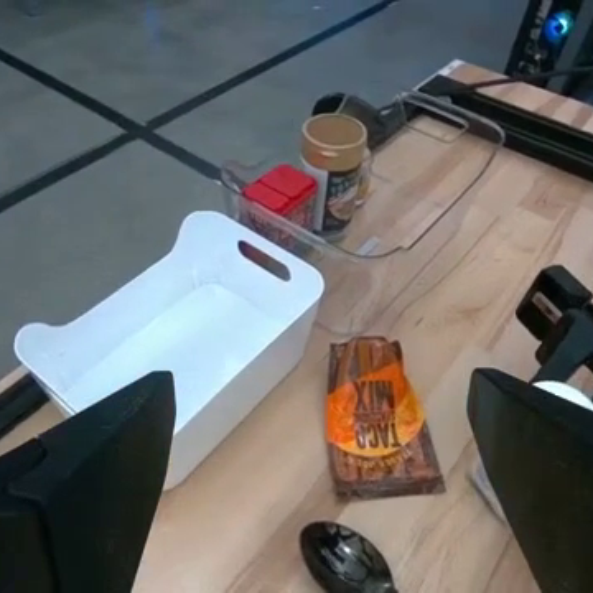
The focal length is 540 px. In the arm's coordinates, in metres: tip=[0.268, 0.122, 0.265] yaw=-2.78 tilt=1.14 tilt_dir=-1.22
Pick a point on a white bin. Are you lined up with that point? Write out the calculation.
White bin: pixel (172, 356)
Going straight down, the gripper lands: below the picture
Offset right in the picture ~ -0.096 m
Offset up in the picture ~ 0.220 m
Picture right, in the arm's axes = (cos(yaw), sin(yaw)) = (cos(-2.78), sin(-2.78)) = (-0.935, -0.354)
Picture up, in the arm's axes = (-sin(yaw), cos(yaw)) = (0.354, -0.935)
Move = offset right * picture right + offset up * picture up = -0.096 * (-0.935, -0.354) + 0.220 * (0.354, -0.935) = (0.168, -0.172) m
Target = tip + move = (0.268, 0.122) + (0.168, -0.172) = (0.436, -0.050) m
Distance to move = sqrt(0.168**2 + (-0.172)**2) = 0.240 m
Lined up (within 0.02 m)? 0.240 >= 0.02, so no
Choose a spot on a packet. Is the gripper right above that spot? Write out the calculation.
Packet: pixel (373, 417)
Going straight down, the gripper lands: below the picture
Offset right in the picture ~ 0.067 m
Offset up in the picture ~ 0.166 m
Picture right, in the arm's axes = (cos(yaw), sin(yaw)) = (cos(-2.78), sin(-2.78)) = (-0.935, -0.354)
Picture up, in the arm's axes = (-sin(yaw), cos(yaw)) = (0.354, -0.935)
Move = offset right * picture right + offset up * picture up = 0.067 * (-0.935, -0.354) + 0.166 * (0.354, -0.935) = (-0.004, -0.179) m
Target = tip + move = (0.268, 0.122) + (-0.004, -0.179) = (0.264, -0.057) m
Distance to move = sqrt((-0.004)**2 + (-0.179)**2) = 0.179 m
Lined up (within 0.02 m)? 0.179 >= 0.02, so no
